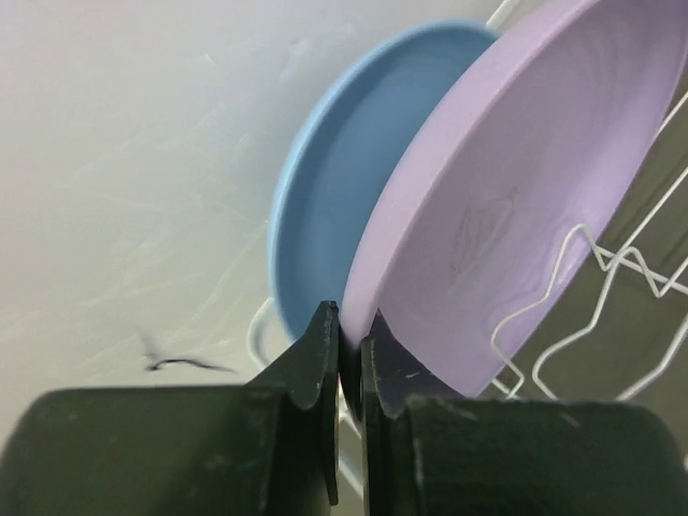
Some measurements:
Query: The point at (153,343) vs the point at (4,211): how much deeper into the scene is the first, in cm? Leave out the unit.
Result: 9.2
Query: Which has the larger distance to the camera, the point at (160,244) or the point at (569,97)?
Result: point at (160,244)
Query: Is the distance from the camera to the point at (333,249) greater than the distance to the point at (478,194)? Answer yes or no.
Result: yes
Query: So how far is the point at (160,244) from the point at (4,211), in cm? Leave out the unit.
Result: 6.9
